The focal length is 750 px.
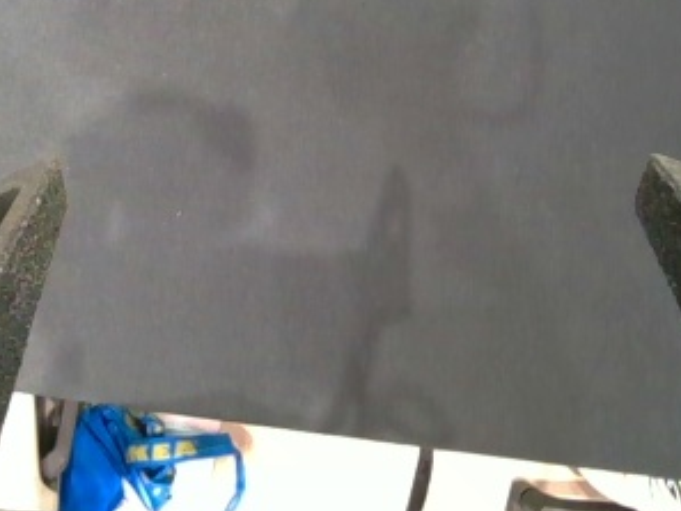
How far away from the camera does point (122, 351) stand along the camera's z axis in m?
0.258

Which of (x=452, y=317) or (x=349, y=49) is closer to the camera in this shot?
(x=349, y=49)

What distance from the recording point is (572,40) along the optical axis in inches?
10.80

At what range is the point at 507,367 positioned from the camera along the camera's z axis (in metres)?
0.297

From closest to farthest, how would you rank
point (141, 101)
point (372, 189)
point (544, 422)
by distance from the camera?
point (141, 101), point (372, 189), point (544, 422)

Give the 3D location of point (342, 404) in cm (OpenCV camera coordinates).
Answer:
(0.0, 5.5, 28.3)

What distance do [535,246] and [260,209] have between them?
10.6cm

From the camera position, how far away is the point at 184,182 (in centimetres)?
25.1

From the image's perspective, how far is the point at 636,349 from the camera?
0.309m

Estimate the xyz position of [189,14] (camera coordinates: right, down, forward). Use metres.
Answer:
(-0.050, -0.080, 0.239)

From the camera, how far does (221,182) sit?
254 mm

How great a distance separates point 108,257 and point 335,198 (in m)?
0.082

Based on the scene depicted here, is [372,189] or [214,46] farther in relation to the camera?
[372,189]

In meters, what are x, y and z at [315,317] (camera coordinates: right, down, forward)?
(-0.010, 0.022, 0.273)

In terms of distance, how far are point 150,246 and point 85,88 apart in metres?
0.057

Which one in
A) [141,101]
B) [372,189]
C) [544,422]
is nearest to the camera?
[141,101]

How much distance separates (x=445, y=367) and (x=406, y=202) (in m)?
0.066

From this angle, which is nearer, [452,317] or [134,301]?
[134,301]

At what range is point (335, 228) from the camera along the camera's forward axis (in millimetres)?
268

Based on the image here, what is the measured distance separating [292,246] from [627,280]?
0.134 metres

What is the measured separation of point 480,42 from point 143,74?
119 mm

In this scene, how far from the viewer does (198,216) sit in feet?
0.836

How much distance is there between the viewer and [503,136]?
0.276 meters
